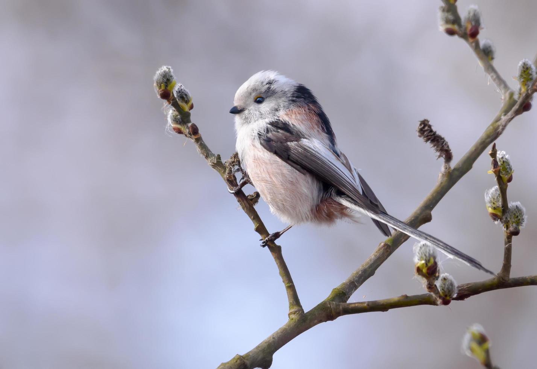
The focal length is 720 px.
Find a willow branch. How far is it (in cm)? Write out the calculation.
Location: (245, 208)
Opposite edges: (174, 98), (303, 313)
Span in pixels = √((303 − 174)² + (313 − 98)²) = 251 px
Physical span ≈ 10.0 cm
Distance from the camera = focal length × physical span ÷ span in pixels = 720 × 10.0 ÷ 251 = 28.7 cm
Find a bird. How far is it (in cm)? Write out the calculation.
Location: (307, 160)
Opposite edges: (235, 96), (491, 272)
Span in pixels = √((491 − 235)² + (272 − 96)²) = 311 px
Physical span ≈ 14.3 cm
Distance from the camera = focal length × physical span ÷ span in pixels = 720 × 14.3 ÷ 311 = 33.1 cm
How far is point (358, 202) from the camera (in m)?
0.308
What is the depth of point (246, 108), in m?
0.359
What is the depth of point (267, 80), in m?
0.360
